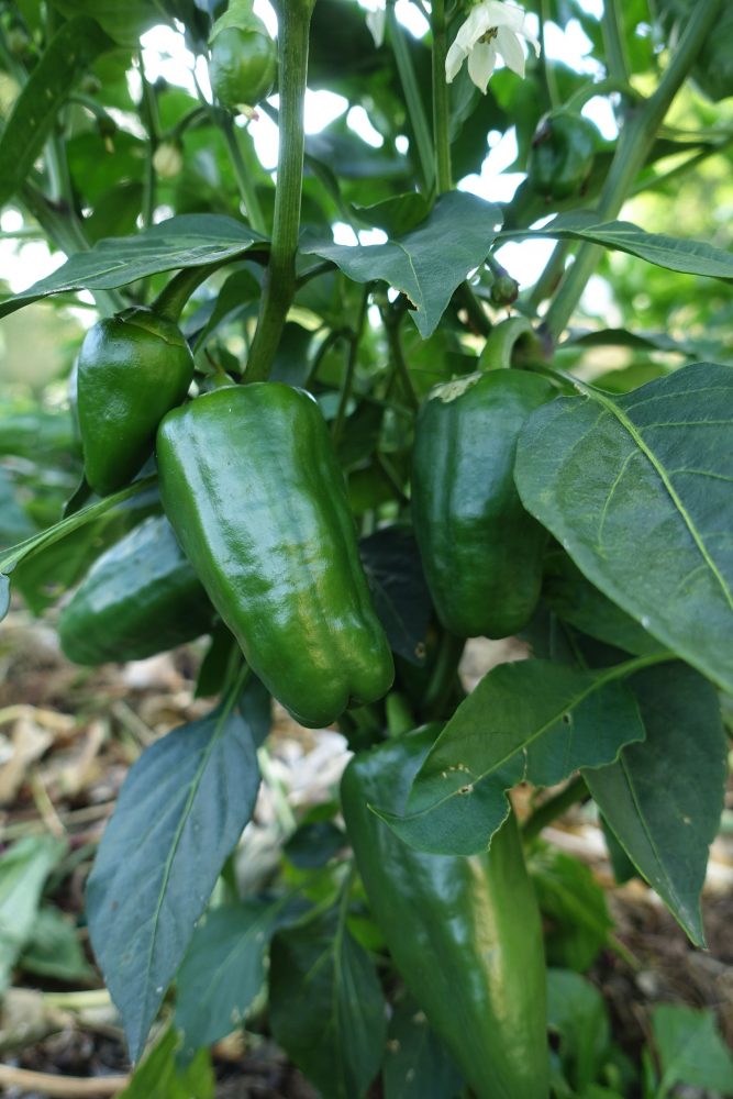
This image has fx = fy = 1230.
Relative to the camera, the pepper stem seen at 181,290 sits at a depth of 37.0 centimetres.
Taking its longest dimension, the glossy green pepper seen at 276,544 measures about 9.7 centimetres.
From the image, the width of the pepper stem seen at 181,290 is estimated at 0.8 centimetres.
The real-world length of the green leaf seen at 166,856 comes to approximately 11.7 centimetres.
